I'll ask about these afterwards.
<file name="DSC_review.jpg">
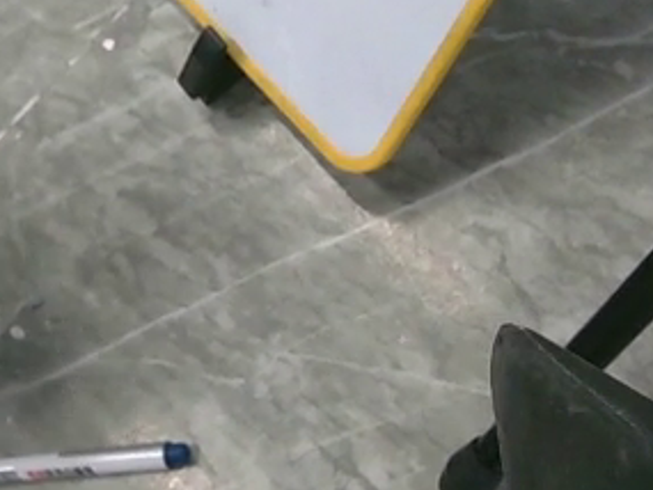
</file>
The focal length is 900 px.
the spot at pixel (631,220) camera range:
34.2cm
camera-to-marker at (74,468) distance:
36.6cm
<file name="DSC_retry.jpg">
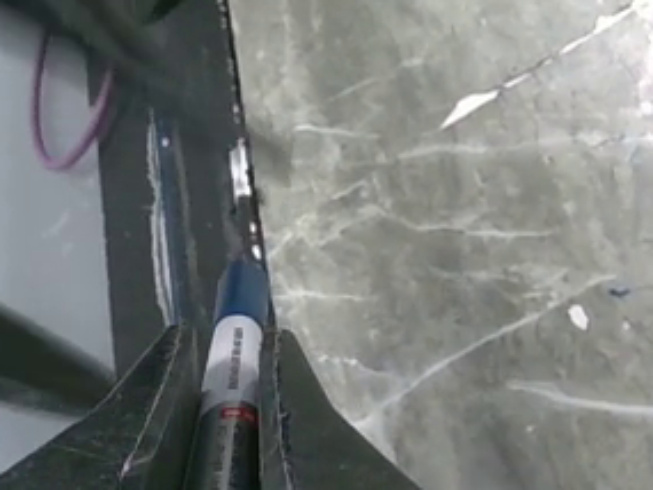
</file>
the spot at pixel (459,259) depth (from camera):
31.5cm
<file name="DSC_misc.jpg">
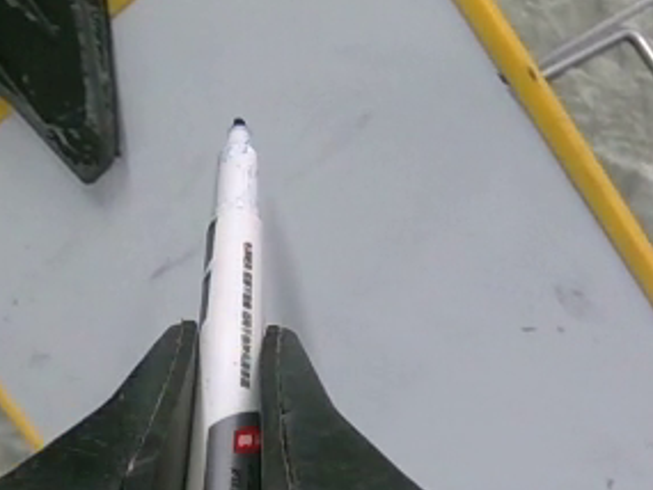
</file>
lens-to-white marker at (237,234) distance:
15.2cm
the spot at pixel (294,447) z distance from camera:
9.6cm
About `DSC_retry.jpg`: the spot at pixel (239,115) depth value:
42.2cm
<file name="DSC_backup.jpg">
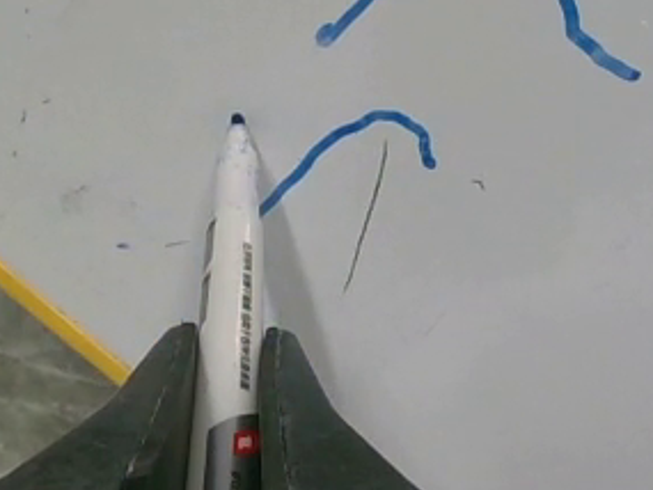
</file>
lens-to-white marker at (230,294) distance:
13.9cm
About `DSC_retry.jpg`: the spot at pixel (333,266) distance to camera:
36.0cm
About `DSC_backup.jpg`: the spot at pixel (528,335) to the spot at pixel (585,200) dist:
2.9cm
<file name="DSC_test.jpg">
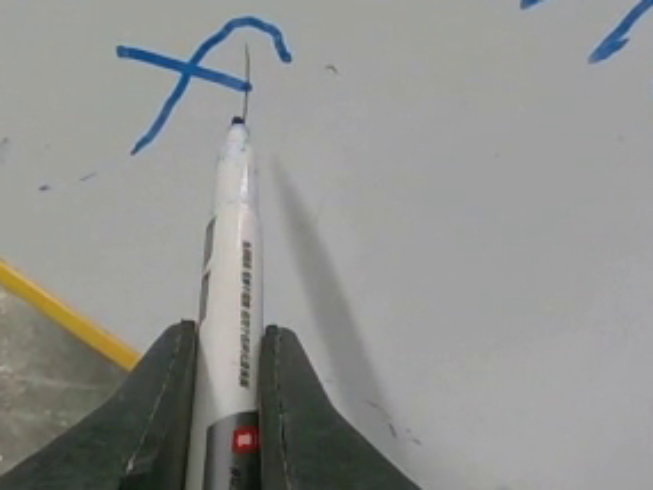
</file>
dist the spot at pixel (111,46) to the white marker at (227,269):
8.4cm
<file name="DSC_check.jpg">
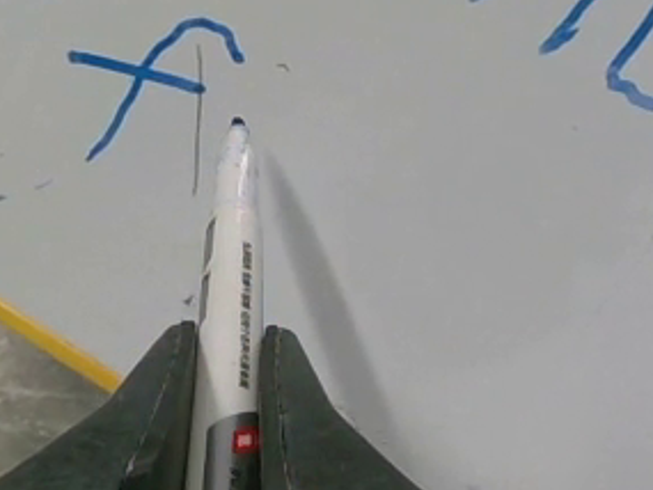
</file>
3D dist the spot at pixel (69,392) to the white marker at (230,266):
22.6cm
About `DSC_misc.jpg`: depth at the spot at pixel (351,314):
22.3cm
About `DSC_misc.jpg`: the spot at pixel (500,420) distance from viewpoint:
22.0cm
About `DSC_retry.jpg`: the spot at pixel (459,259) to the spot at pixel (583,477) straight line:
8.3cm
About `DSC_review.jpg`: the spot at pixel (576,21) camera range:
37.0cm
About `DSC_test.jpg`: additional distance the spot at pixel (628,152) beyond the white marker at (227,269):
4.0cm
